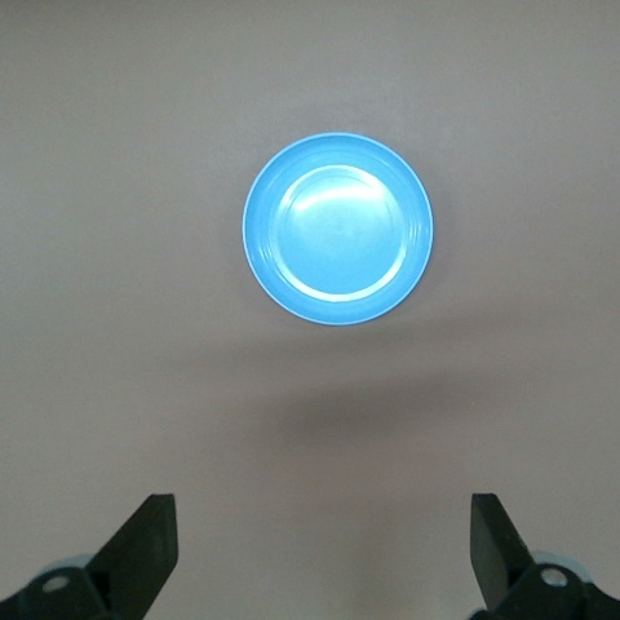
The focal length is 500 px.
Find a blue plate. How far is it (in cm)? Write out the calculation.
Location: (339, 227)
Opposite edges: (338, 133), (338, 324)
Apparent span = 324 - 133 = 191 px
Real span ≈ 19.7 cm
Distance from the camera = focal length · real span / apparent span = 500 · 19.7 / 191 = 51.6 cm
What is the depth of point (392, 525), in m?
0.602
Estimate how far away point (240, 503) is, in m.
0.597
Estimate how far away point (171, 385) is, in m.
0.571
